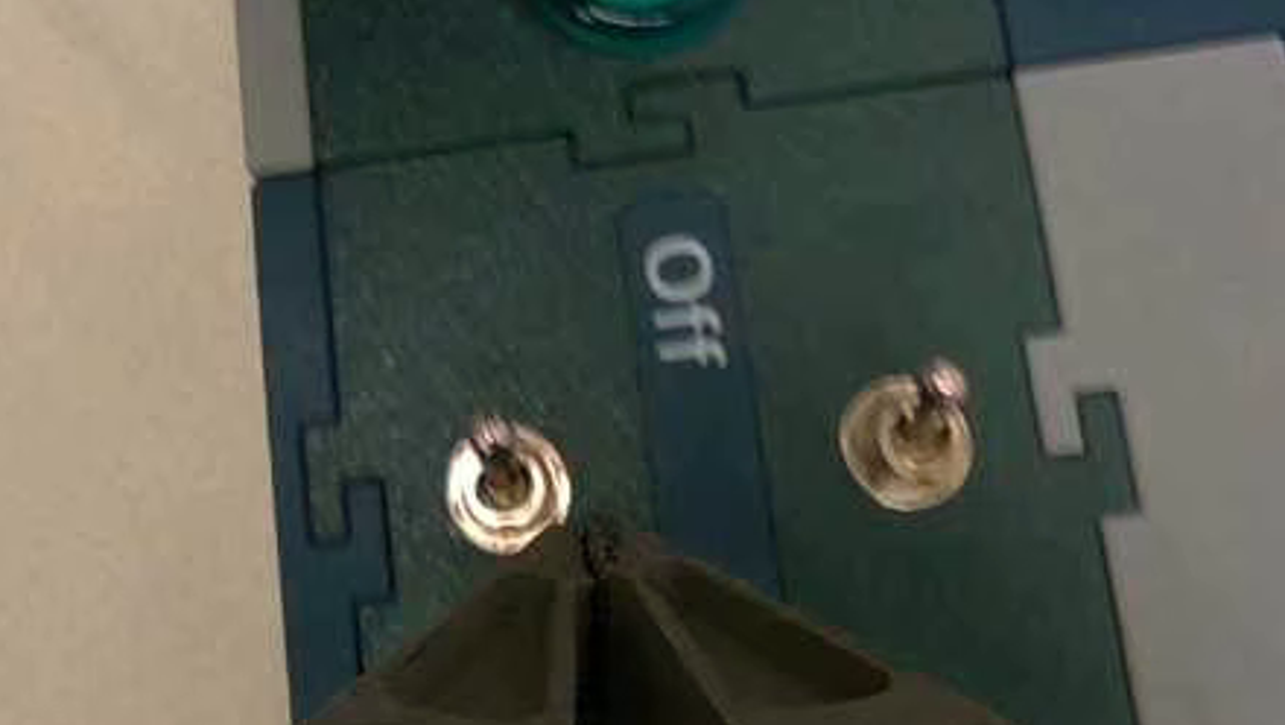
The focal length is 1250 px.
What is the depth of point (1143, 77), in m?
0.173
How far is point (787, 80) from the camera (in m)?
0.177
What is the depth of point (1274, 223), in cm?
16.8
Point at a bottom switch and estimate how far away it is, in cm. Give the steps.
Pixel: (503, 486)
Edge pixels: (445, 486), (573, 486)
Size in the image = 573 - 445 = 128 px
True size ≈ 1.8 cm
Distance = focal length × true size / size in the image = 1250 × 1.8 / 128 = 17.6 cm
